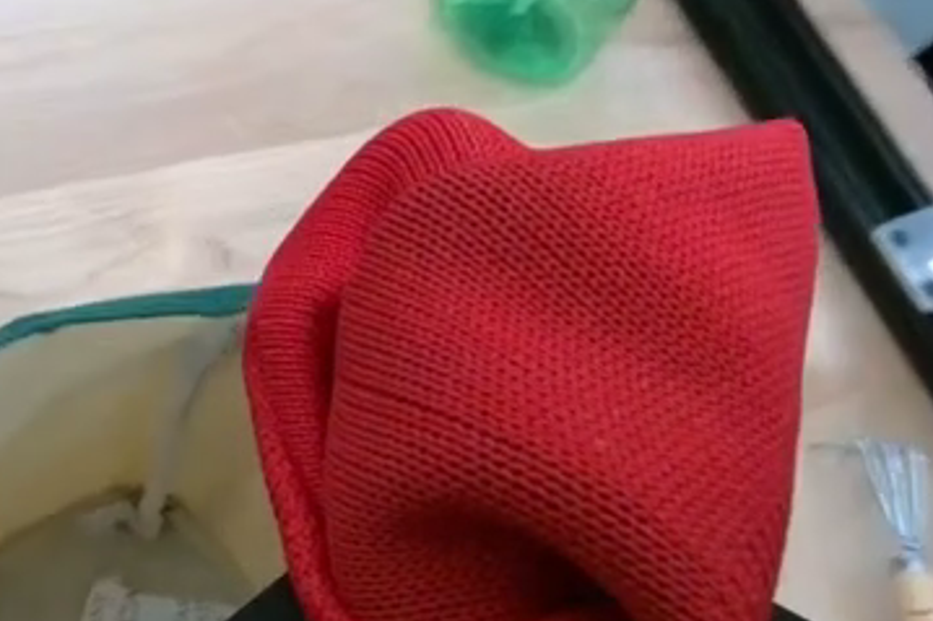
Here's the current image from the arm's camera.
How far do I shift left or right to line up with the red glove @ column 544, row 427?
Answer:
Right 0.2 cm
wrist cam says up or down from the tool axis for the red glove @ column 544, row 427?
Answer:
Up
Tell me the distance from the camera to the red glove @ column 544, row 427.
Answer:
6.6 cm
